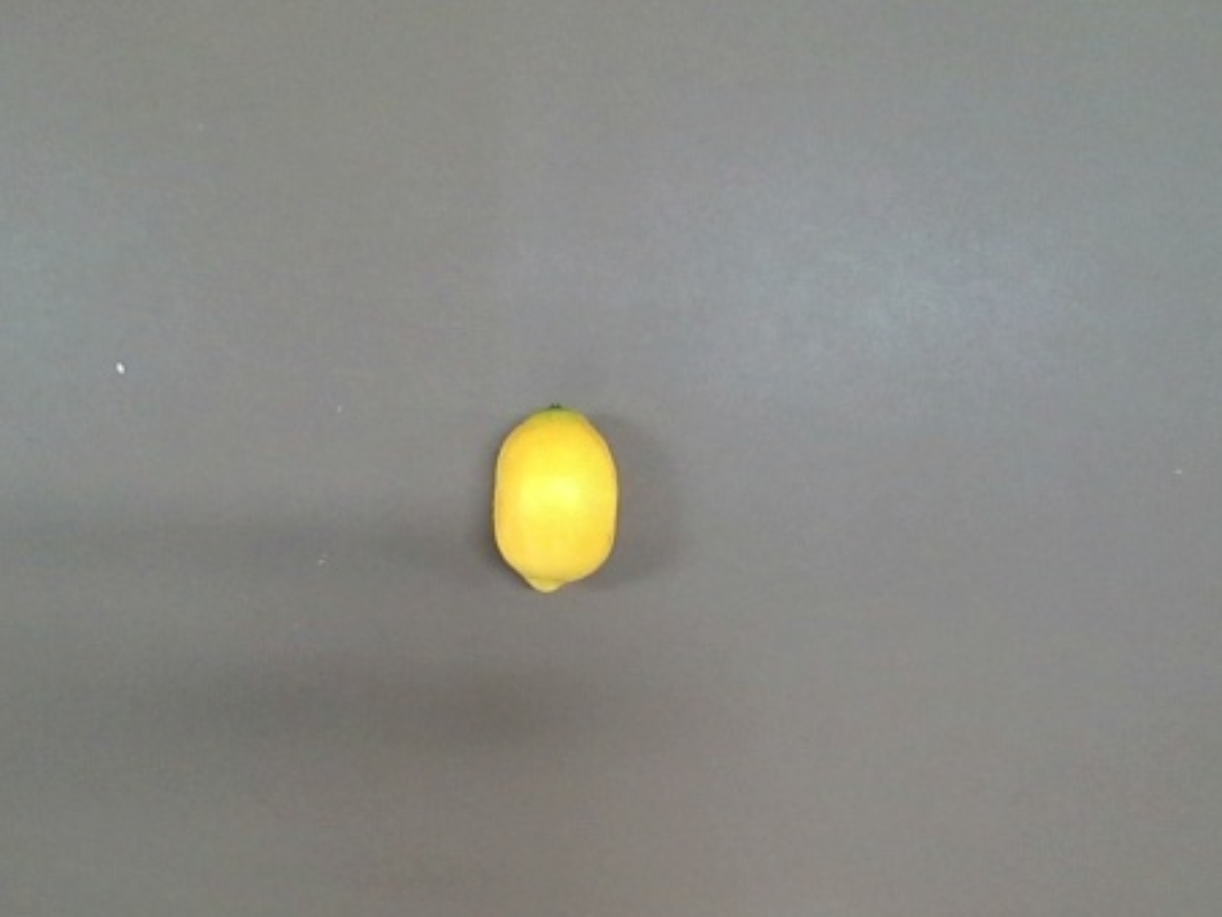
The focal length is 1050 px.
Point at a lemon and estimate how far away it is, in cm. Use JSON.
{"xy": [552, 507], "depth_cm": 50.8}
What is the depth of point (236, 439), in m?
0.561
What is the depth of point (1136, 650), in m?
0.570
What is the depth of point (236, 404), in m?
0.557
